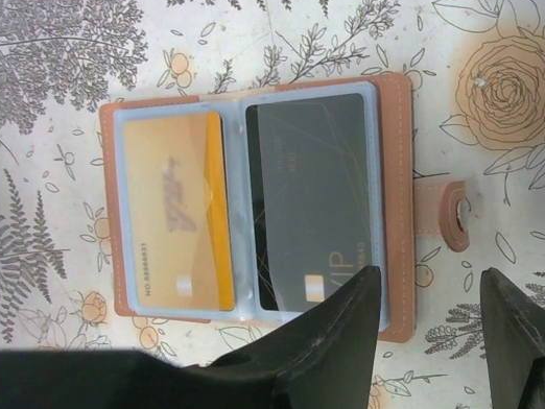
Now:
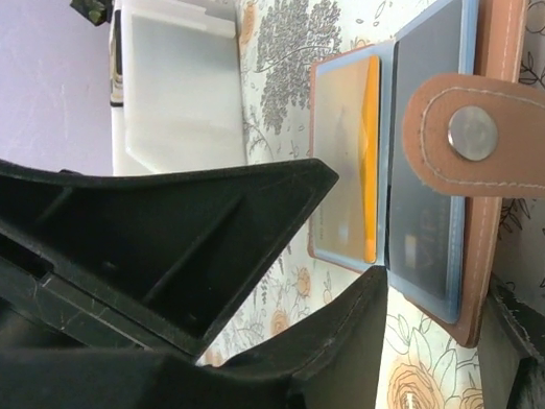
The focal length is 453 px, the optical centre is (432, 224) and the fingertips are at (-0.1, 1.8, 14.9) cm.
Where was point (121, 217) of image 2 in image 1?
out of view
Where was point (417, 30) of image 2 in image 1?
[292, 104]
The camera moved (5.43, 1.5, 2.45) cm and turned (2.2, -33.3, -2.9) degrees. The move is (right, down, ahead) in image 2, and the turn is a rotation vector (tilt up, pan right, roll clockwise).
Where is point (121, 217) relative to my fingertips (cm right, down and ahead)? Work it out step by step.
Same point in image 1: out of view, so can't triangulate
Depth by eye ≈ 14.9 cm
Right of the camera ≈ -10.4 cm
Down from the camera ≈ -0.2 cm
From the fingertips = (right, down, depth) − fingertips = (-10.4, -0.2, 14.9) − (-0.1, 1.8, 14.9) = (-10.3, -2.0, 0.0) cm
Between the fingers? no
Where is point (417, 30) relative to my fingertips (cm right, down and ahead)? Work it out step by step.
Same point in image 1: (292, 104)
Lens distortion: small
With the camera's turn undone = (292, 104) rotated by (-2.2, 33.3, 2.9) degrees = (569, 123)
Parallax in x = 569 − 417 = 152 px
Pixels from centre = 569 − 432 = 137 px
Depth = (focal length × move right − pixels from centre × move ahead) / parallax = (453 × 5.43 − 137 × 2.45) / 152 = (2459.79 − 335.65) / 152 = 2124.14 / 152 = 14.0 cm
Right of the camera = (x − centre x) × depth / focal length = (417 − 432) × 14.0 / 453 = -0.5 cm
Down from the camera = (y − centre y) × depth / focal length = (30 − 224) × 14.0 / 453 = -6.0 cm
From the fingertips = (right, down, depth) − fingertips = (-0.5, -6.0, 14.0) − (-0.1, 1.8, 14.9) = (-0.4, -7.8, -0.9) cm
Between the fingers? no
